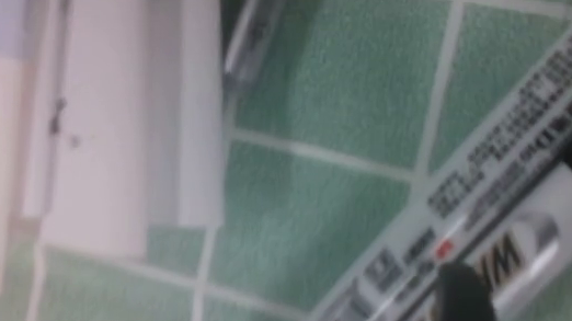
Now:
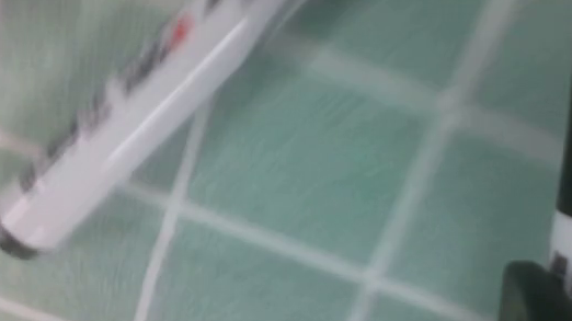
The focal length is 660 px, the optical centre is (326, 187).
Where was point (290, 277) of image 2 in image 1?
out of view
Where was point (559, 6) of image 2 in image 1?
out of view
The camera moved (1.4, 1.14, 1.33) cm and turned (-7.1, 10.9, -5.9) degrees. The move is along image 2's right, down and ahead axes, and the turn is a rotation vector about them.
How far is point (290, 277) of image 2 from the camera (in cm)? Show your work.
Match in image 1: out of view, so can't triangulate
Estimated depth: about 15.9 cm
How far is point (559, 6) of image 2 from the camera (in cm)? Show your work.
Match in image 1: out of view, so can't triangulate
Estimated depth: about 13.0 cm
